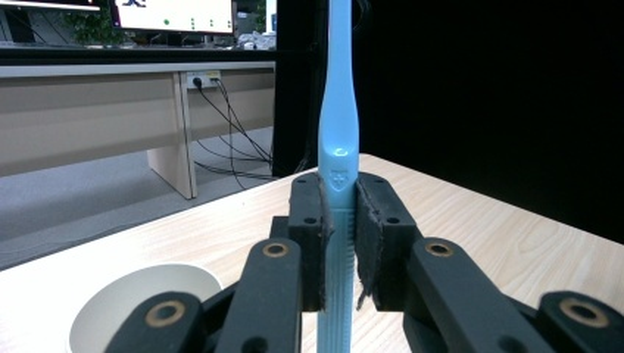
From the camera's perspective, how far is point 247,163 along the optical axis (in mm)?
1943

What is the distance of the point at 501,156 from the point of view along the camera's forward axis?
914 millimetres

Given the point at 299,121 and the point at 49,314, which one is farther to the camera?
the point at 299,121

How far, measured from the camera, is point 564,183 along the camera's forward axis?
813 millimetres

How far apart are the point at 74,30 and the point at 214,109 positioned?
1.902 m

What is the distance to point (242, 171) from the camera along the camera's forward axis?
186.7 centimetres

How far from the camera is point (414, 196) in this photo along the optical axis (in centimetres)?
49.3

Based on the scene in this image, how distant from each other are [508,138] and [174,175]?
1478 mm

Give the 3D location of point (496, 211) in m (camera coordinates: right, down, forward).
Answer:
(0.273, 0.052, 0.465)

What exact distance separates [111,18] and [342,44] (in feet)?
5.667

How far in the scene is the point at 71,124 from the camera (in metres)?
1.173

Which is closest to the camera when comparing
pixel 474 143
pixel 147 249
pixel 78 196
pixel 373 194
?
pixel 373 194

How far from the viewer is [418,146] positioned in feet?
3.628

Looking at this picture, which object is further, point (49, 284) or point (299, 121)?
point (299, 121)

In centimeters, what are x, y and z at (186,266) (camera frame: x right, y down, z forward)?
(-7.7, 5.7, 19.7)

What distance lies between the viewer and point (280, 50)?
3.838ft

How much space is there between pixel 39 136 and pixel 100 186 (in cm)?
64.2
